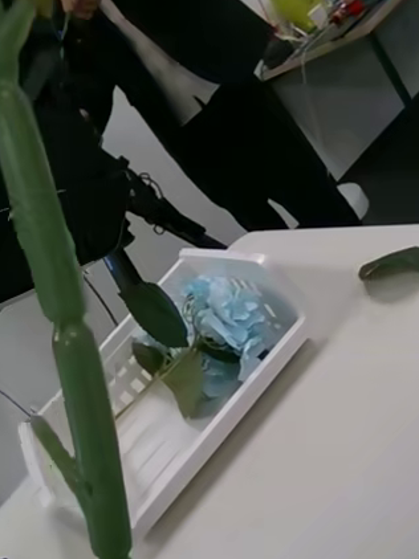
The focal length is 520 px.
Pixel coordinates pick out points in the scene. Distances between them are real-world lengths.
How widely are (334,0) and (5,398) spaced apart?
86.46 inches

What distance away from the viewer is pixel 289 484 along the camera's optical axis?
0.482 meters

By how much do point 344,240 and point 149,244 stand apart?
1.661 m

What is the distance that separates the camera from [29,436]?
2.259ft

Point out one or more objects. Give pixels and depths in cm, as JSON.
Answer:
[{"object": "blue flower", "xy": [231, 306], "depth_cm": 61.9}]

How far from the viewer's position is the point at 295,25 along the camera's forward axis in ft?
7.790

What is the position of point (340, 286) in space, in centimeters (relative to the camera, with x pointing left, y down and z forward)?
(-17.0, 1.0, 67.5)

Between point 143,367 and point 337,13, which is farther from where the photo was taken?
point 337,13

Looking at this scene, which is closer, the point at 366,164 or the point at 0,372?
the point at 0,372

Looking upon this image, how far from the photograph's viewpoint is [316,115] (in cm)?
258.1

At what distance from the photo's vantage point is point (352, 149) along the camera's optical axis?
269.5cm

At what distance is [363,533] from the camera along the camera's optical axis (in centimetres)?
39.2

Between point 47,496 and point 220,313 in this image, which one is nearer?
point 47,496

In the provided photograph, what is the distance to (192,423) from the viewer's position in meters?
0.653

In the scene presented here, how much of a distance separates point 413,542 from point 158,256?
207.2 cm

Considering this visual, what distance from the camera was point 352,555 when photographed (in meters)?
0.384

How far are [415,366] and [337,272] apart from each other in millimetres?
242

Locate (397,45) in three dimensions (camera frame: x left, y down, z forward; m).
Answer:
(-0.966, -1.203, 2.713)
